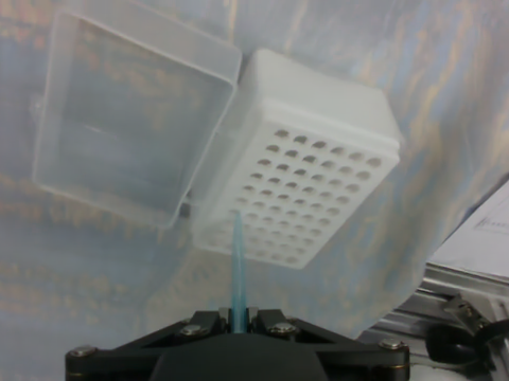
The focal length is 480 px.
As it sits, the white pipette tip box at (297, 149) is 5 centimeters tall.
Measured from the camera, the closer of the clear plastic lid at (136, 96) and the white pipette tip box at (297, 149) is the white pipette tip box.
